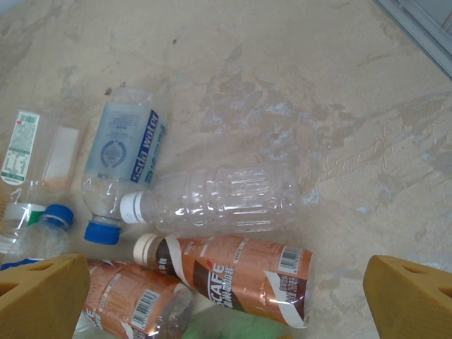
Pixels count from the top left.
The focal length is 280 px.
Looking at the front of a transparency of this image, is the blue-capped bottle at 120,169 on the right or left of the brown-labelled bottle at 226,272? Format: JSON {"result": "left"}
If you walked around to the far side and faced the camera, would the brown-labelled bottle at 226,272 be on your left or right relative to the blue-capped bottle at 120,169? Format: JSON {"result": "left"}
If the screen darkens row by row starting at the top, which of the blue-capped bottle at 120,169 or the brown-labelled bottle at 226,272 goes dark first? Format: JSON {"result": "the blue-capped bottle"}
